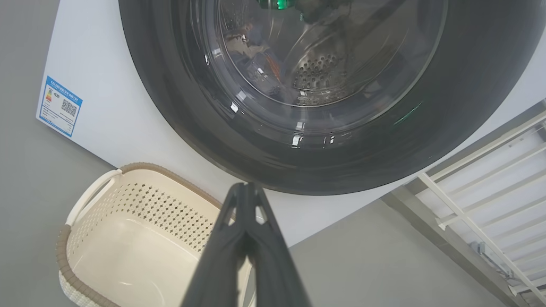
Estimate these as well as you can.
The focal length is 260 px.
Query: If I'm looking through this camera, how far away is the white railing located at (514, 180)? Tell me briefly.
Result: 156.5 cm, roughly.
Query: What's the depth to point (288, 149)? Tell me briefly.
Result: 40.9 cm.
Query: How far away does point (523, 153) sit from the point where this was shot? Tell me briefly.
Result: Depth: 148.7 cm.
